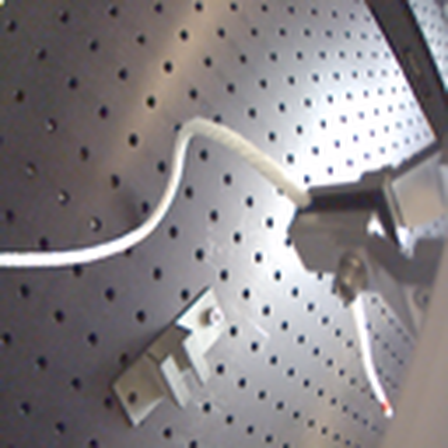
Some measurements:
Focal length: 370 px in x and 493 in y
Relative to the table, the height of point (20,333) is zero centimetres.
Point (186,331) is two centimetres above the table.
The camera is twenty-three centimetres above the table.
